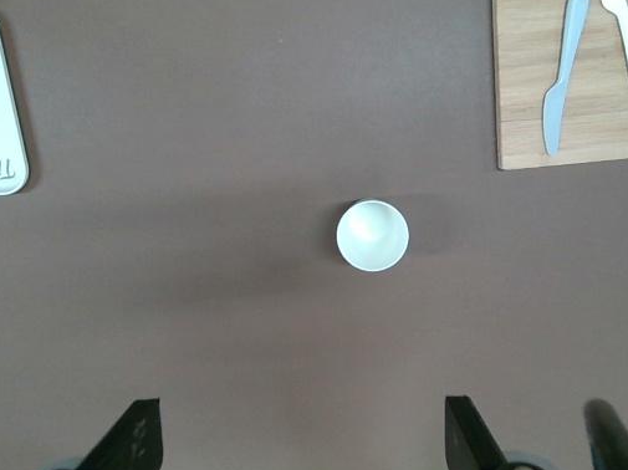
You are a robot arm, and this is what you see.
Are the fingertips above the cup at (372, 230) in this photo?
no
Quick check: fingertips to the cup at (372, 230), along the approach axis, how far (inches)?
~15.5 in
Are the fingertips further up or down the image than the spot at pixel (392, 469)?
up
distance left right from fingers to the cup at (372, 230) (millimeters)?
58 mm to the right
